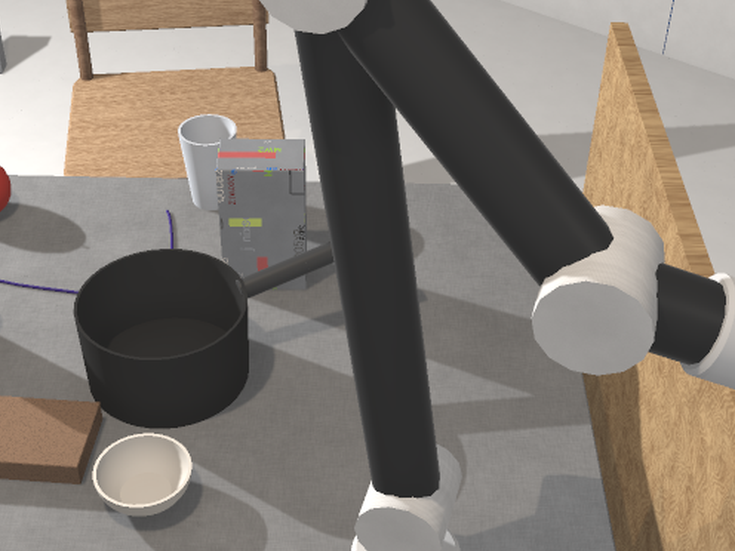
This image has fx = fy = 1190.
Comparing how far the box at (x=11, y=439) and the point at (x=430, y=194) are from the camera, the farther is the point at (x=430, y=194).
In camera coordinates, the bowl at (x=142, y=474) has a depth of 1.12 metres.
Between the point at (x=104, y=409) and the cup at (x=203, y=154), the one that lies farther from the camera is the cup at (x=203, y=154).
